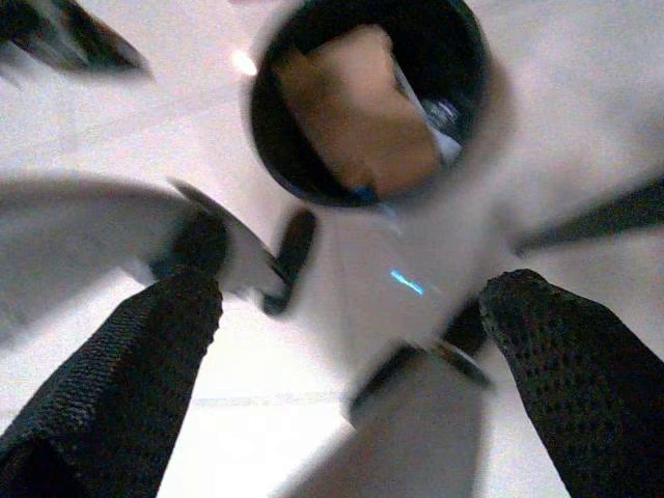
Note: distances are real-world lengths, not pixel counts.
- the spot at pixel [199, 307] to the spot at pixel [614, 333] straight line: 80 mm.
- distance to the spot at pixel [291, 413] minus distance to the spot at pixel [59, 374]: 635 mm.
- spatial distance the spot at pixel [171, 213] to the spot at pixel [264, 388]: 464 mm.
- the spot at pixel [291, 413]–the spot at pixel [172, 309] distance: 674 mm.
